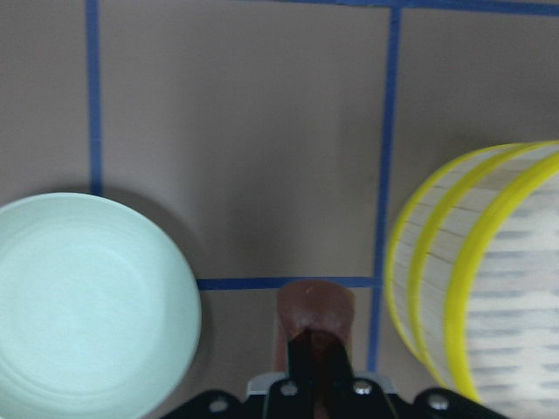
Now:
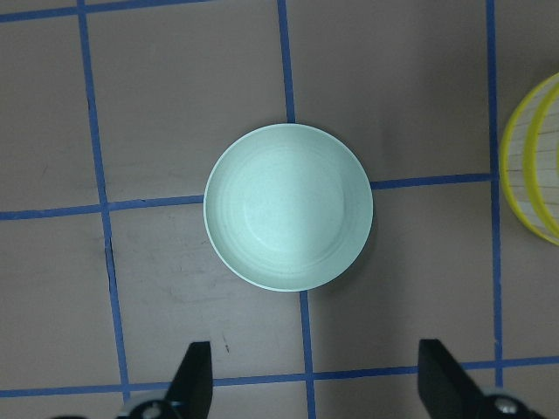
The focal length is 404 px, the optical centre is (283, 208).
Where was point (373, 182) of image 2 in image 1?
[208, 280]
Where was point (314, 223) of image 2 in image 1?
[122, 331]
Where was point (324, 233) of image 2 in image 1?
[135, 347]
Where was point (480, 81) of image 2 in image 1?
[369, 153]
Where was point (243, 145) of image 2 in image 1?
[9, 214]
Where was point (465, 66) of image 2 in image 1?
[350, 130]
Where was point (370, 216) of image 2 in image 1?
[198, 332]
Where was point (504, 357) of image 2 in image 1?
out of view
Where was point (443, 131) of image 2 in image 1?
[314, 216]
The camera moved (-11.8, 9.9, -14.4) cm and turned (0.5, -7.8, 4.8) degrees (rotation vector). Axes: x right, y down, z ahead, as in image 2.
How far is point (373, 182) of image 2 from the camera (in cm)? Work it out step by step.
Same point in image 1: (208, 280)
Lens distortion: small
Corrected for the turn = (208, 280) rotated by (-0.5, 7.8, -4.8) degrees = (270, 286)
Parallax in y = 286 - 182 = 104 px
Pixels from centre = 286 - 208 = 78 px
Depth = (focal length × move down - pixels from centre × move ahead) / parallax = (404 × 9.9 - 78 × (-14.4)) / 104 = (3999.6 - (-1123.2)) / 104 = 5122.8 / 104 = 49.3 cm
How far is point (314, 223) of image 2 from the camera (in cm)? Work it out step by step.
Same point in image 1: (122, 331)
Lens distortion: small
Corrected for the turn = (122, 331) rotated by (-0.5, 7.8, -4.8) degrees = (193, 340)
Parallax in x = 193 - 314 = -121 px
Pixels from centre = 193 - 283 = -90 px
Depth = (focal length × move right - pixels from centre × move ahead) / parallax = (404 × (-11.8) - (-90) × (-14.4)) / (-121) = (-4767.2 - 1296) / (-121) = -6063.2 / (-121) = 50.1 cm
